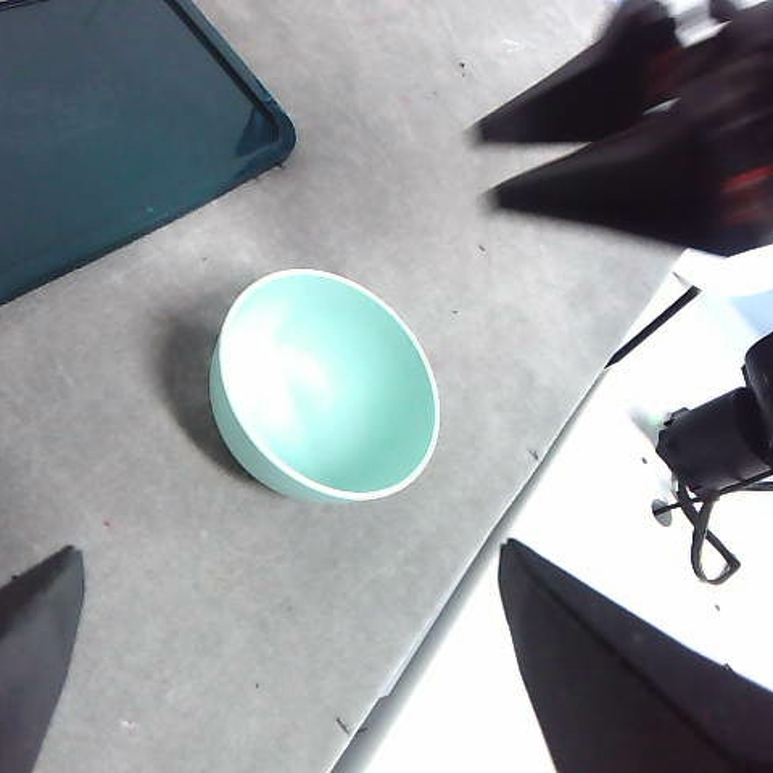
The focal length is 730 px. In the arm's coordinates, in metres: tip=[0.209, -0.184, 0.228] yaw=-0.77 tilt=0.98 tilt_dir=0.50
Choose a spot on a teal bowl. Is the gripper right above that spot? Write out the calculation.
Teal bowl: pixel (322, 382)
Where the gripper would land: (79, 723)
Error right in the image ≈ 0.107 m
Error up in the image ≈ 0.181 m
Image right, in the arm's axes = (cos(yaw), sin(yaw)) = (cos(-0.77), sin(-0.77)) = (0.718, -0.696)
Image up, in the arm's axes = (-sin(yaw), cos(yaw)) = (0.696, 0.718)
Move = error right * image right + error up * image up = 0.107 * (0.718, -0.696) + 0.181 * (0.696, 0.718) = (0.203, 0.055) m
New position = tip + move = (0.209, -0.184) + (0.203, 0.055) = (0.412, -0.129) m
Length of the move = sqrt(0.203^2 + 0.055^2) = 0.210 m
Lined up (within 0.02 m)? 0.210 >= 0.02, so no
